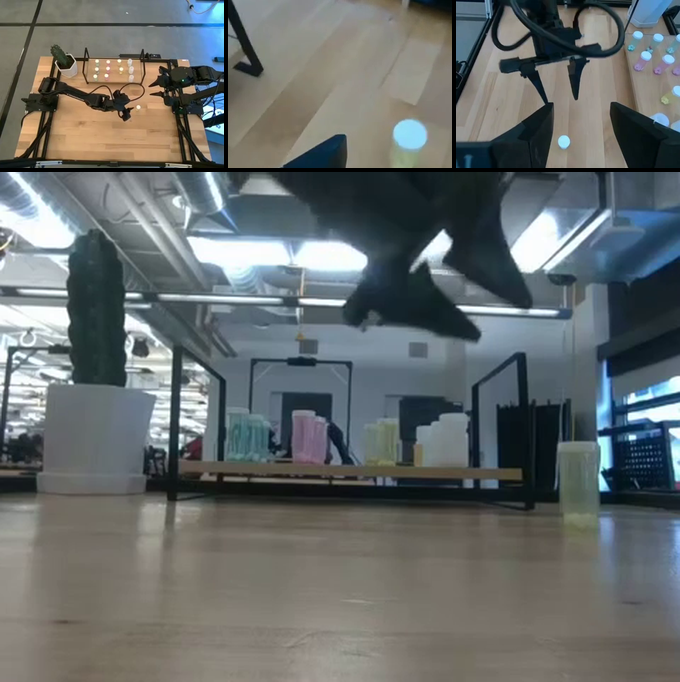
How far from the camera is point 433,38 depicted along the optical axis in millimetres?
365

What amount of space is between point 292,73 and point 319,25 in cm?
9.1

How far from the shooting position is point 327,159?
3.29 inches

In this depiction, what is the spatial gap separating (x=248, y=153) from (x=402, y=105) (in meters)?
0.161

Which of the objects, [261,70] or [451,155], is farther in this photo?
[261,70]

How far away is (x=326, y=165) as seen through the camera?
0.270 feet

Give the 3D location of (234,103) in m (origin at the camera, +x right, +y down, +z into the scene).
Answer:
(-0.107, 0.021, 0.304)

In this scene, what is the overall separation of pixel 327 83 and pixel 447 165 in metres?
0.159

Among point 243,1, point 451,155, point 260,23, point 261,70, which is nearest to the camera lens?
point 451,155

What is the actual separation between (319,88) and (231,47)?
0.310ft

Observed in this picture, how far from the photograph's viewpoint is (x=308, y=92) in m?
0.310

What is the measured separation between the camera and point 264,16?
398 mm

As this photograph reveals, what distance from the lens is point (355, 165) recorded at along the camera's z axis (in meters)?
0.251

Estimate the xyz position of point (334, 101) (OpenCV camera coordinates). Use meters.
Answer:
(-0.005, 0.020, 0.301)

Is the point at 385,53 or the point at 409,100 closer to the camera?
the point at 409,100

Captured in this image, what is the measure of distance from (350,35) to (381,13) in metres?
0.067

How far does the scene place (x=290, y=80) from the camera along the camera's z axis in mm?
322

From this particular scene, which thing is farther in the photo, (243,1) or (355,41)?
(243,1)

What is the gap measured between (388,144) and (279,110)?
0.119 meters

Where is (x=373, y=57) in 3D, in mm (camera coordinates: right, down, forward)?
(44, -33, 343)

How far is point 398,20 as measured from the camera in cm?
39.0

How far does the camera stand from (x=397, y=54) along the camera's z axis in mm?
345

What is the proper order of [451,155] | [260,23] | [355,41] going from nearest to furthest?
1. [451,155]
2. [355,41]
3. [260,23]
